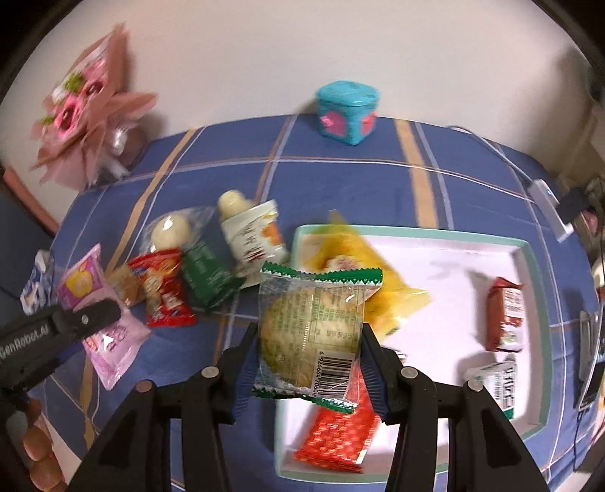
Work out how much farther the spot at pixel (489, 274) lies from the camera than the red packet at pixel (337, 435) does. Use mm.
56
Quick one: depth of the blue plaid bench at pixel (340, 178)? Use mm.
288
quick q: the white-orange pack at pixel (256, 242) under 550 millimeters from the cam? (Y/N)
Y
Depth order question: does the green pack at pixel (208, 276) come after the yellow packet at pixel (381, 305) going away from the camera? (Y/N)
Y
